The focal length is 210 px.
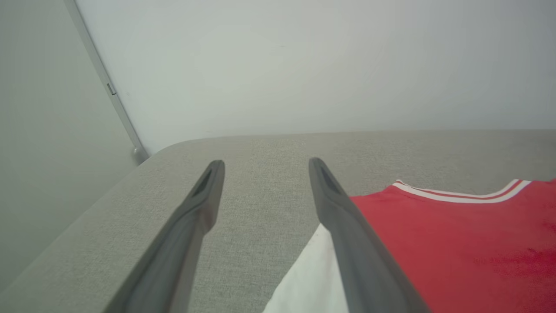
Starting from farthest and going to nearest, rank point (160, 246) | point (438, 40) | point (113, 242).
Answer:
point (438, 40) → point (113, 242) → point (160, 246)

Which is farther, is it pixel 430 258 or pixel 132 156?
pixel 132 156

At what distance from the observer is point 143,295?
0.170 ft

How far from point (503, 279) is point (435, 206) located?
84mm

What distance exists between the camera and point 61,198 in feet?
1.71

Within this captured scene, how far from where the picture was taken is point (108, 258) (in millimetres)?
234

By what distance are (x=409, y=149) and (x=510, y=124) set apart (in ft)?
1.52

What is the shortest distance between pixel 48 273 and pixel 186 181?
0.19 metres

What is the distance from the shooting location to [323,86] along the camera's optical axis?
57.1 cm

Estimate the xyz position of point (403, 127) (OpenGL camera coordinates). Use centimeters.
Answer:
(35.6, 6.3, -59.2)

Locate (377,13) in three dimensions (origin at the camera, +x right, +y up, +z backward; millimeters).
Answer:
(228, 308, -472)

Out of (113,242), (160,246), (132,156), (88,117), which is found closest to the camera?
(160,246)

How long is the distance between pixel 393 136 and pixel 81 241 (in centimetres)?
51.0

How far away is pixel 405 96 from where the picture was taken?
550 millimetres

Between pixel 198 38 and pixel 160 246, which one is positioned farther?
pixel 198 38

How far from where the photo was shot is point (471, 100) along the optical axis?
528 millimetres

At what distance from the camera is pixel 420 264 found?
18.0 centimetres

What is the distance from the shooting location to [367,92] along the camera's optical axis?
561 millimetres

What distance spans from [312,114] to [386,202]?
0.41m

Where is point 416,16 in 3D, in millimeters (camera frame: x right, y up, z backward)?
(315, 299, -462)

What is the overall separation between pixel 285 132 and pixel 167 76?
15.26 inches

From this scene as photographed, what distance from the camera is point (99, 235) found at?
267mm

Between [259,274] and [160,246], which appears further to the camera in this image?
[259,274]
